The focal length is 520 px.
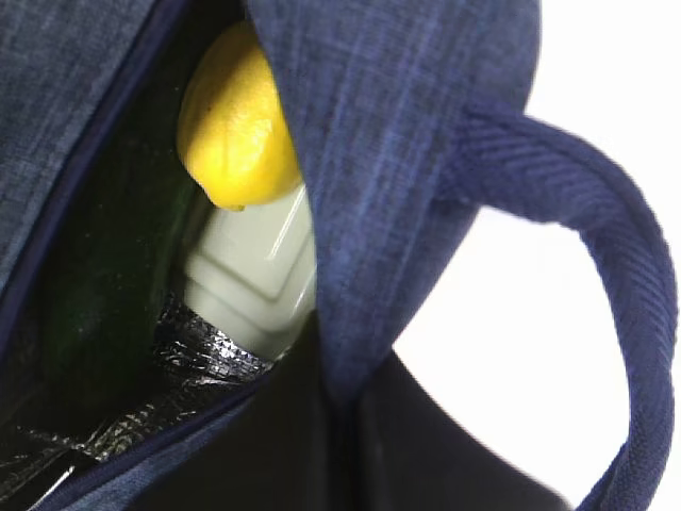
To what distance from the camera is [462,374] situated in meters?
0.304

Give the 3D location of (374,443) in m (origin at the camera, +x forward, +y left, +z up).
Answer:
(0.071, -0.004, -0.028)

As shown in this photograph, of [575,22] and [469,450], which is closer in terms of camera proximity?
[469,450]

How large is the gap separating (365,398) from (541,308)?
241mm

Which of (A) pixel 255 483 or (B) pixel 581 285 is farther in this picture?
(B) pixel 581 285

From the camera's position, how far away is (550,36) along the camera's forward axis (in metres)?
0.282

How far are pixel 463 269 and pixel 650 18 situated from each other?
168mm

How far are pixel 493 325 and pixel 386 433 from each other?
0.242m

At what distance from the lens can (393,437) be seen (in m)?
0.072

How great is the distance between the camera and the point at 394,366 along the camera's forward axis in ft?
0.305

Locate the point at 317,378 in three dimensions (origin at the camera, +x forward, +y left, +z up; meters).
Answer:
(0.089, 0.004, -0.024)

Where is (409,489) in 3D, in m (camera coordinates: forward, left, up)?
(0.059, -0.007, -0.028)

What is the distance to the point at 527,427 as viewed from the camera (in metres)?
0.309

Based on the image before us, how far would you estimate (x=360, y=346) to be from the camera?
0.326ft

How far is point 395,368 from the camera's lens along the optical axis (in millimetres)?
92

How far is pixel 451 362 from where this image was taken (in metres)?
0.303

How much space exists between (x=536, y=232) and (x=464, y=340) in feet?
0.240

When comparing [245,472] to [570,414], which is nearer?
[245,472]

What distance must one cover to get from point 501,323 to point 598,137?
11.5 cm

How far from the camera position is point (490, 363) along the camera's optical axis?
303mm

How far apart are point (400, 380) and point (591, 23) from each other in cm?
26.9
